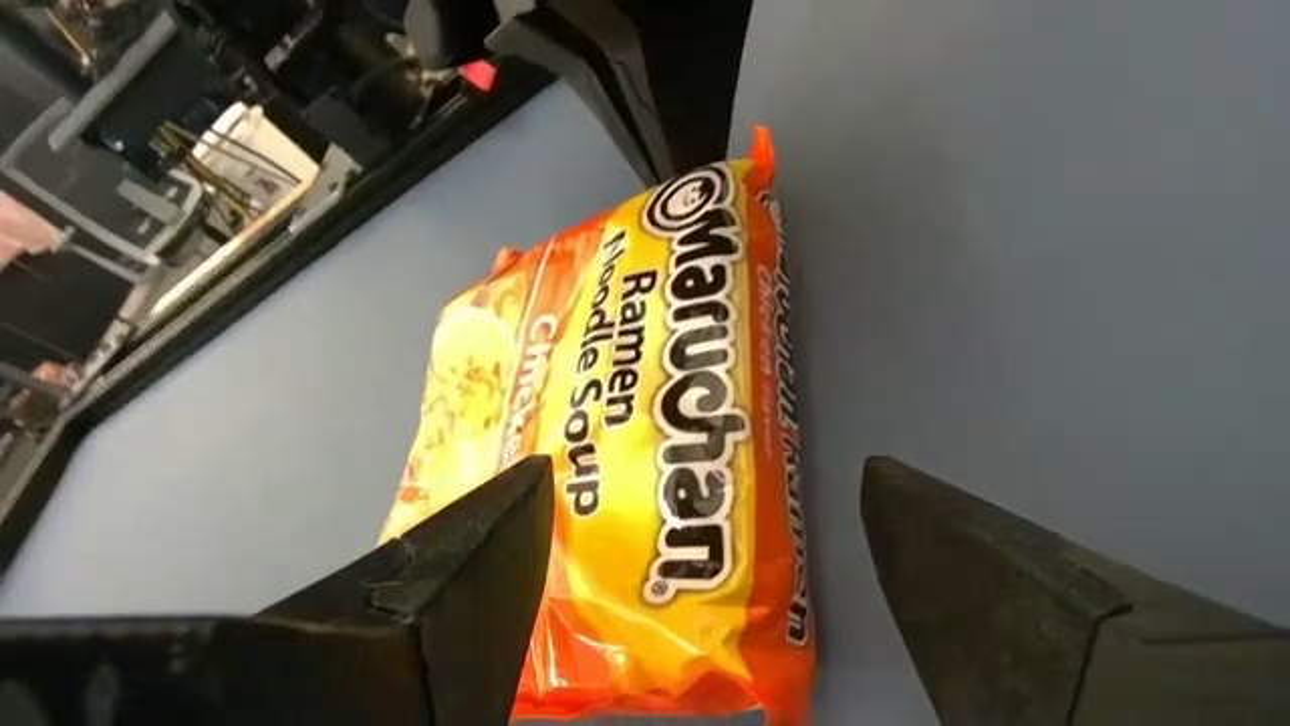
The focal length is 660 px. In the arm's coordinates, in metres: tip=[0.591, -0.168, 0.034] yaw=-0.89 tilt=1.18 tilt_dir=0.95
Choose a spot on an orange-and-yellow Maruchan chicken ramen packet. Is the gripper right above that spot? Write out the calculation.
Orange-and-yellow Maruchan chicken ramen packet: at (656, 402)
Going straight down, the gripper lands at: (720, 492)
Gap right in the image ≈ -0.009 m
Gap up in the image ≈ 0.020 m
Image right, in the arm's axes = (cos(yaw), sin(yaw)) = (cos(-0.89), sin(-0.89)) = (0.629, -0.777)
Image up, in the arm's axes = (-sin(yaw), cos(yaw)) = (0.777, 0.629)
Move = gap right × image right + gap up × image up = -0.009 × (0.629, -0.777) + 0.020 × (0.777, 0.629) = (0.010, 0.020) m
Target = tip + move = (0.591, -0.168) + (0.010, 0.020) = (0.601, -0.148) m
Length of the move = √(0.010² + 0.020²) = 0.022 m
Lined up (within 0.02 m)? 0.022 ≥ 0.02, so no
